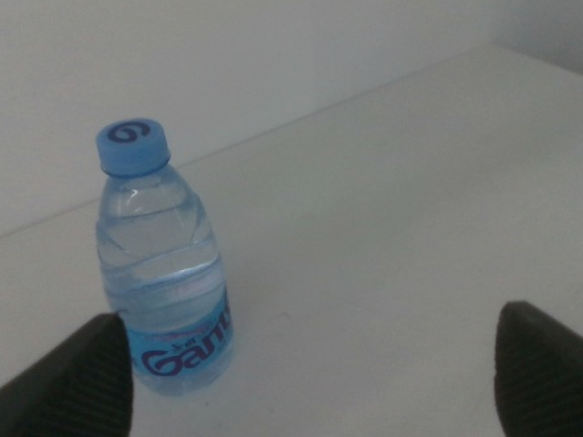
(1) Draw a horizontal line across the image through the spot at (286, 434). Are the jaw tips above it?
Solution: Yes.
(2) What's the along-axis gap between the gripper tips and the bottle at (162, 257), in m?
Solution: 0.159 metres ahead.
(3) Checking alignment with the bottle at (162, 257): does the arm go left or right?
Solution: My answer: left.
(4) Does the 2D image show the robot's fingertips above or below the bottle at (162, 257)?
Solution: The robot's fingertips appear below the bottle at (162, 257) in the 2D image.
